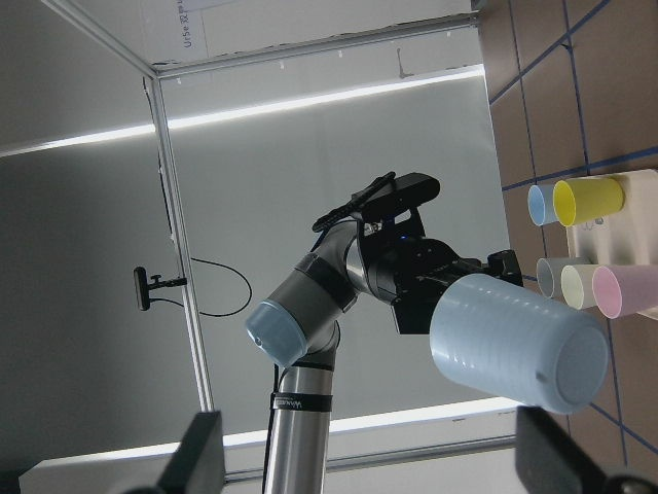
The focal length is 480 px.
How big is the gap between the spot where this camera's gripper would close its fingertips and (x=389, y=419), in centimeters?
156.3

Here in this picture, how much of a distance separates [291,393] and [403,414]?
1116mm

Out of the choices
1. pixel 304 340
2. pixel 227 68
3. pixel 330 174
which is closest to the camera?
pixel 304 340

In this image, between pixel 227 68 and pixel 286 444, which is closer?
pixel 286 444

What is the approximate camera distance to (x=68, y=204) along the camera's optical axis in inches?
76.48

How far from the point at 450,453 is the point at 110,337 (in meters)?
1.390

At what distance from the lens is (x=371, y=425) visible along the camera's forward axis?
1619 millimetres

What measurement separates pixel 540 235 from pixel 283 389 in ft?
2.483

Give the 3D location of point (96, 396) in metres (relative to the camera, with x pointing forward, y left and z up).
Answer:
(1.969, 0.969, -0.617)

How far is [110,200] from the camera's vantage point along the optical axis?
1.942 metres

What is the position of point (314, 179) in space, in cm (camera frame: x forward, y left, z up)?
(179.8, 6.4, 25.4)

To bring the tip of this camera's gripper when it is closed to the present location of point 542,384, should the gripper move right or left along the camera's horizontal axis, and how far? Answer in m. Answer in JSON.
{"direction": "right", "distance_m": 0.120}

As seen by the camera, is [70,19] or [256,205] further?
[256,205]

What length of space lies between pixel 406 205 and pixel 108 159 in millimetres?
1777

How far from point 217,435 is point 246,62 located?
4.654ft

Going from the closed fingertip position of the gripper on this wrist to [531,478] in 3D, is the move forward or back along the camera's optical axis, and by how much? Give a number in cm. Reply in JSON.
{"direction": "back", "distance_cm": 2.5}

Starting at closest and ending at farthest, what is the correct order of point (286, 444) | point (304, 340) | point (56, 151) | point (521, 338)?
1. point (521, 338)
2. point (304, 340)
3. point (286, 444)
4. point (56, 151)

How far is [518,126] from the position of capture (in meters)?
1.132

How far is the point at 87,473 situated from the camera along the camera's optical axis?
205.0cm

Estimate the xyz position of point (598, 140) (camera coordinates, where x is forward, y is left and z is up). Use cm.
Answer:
(80.1, -44.9, 17.9)

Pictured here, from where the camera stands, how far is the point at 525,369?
0.304 meters

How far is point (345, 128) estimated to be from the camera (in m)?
1.787

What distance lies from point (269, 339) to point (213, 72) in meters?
1.122

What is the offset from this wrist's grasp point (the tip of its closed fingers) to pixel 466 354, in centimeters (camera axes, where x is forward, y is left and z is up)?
(17.9, -8.4, -1.9)

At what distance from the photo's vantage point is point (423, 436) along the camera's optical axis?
159.5 centimetres

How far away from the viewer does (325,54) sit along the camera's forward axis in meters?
1.427

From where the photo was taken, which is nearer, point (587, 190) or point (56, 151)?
point (587, 190)
